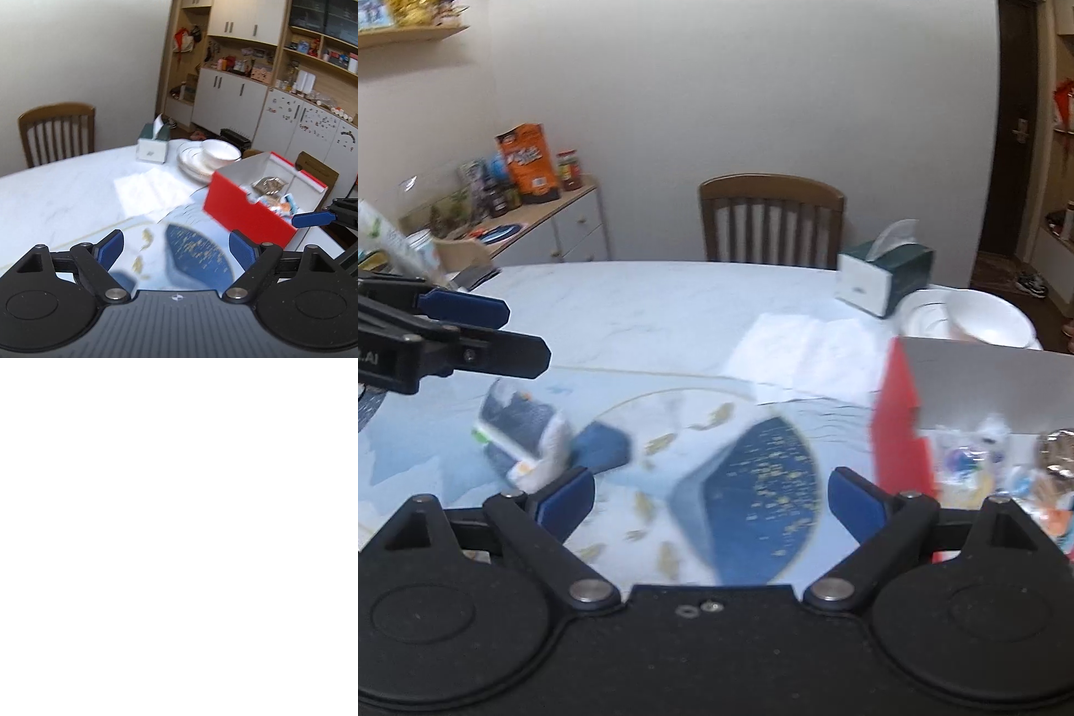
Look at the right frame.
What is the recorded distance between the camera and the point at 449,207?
897mm

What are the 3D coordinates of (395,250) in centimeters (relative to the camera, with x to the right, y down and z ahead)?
(-55.0, -19.3, 52.8)

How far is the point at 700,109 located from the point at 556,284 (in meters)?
0.776

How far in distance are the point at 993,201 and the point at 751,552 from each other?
3142 mm

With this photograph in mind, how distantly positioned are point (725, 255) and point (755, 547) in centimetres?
118.6

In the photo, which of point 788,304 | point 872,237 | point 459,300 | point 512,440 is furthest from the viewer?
point 872,237

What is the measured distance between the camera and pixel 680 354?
1.660ft

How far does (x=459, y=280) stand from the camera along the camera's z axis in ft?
2.447

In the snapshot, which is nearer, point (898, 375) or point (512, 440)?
point (898, 375)

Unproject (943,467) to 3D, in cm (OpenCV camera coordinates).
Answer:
(18.9, 8.8, 29.4)

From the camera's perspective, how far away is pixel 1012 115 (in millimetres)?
1913

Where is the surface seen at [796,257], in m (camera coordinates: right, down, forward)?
(0.255, -0.323, 1.279)

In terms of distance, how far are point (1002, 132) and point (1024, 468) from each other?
296.1 centimetres

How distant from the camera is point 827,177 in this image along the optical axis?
1152 millimetres

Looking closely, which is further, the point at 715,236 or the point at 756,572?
the point at 715,236

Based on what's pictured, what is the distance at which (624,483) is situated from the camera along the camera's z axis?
1.159 ft

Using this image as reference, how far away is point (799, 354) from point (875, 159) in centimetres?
93.3

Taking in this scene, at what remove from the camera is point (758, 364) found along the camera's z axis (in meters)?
0.478

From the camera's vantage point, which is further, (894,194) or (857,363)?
(894,194)

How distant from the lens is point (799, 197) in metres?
1.141

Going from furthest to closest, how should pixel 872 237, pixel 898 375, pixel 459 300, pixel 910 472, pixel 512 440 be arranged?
pixel 872 237 → pixel 512 440 → pixel 898 375 → pixel 910 472 → pixel 459 300

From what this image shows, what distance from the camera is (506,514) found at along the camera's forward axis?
0.075m

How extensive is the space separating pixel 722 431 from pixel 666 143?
1.091 meters
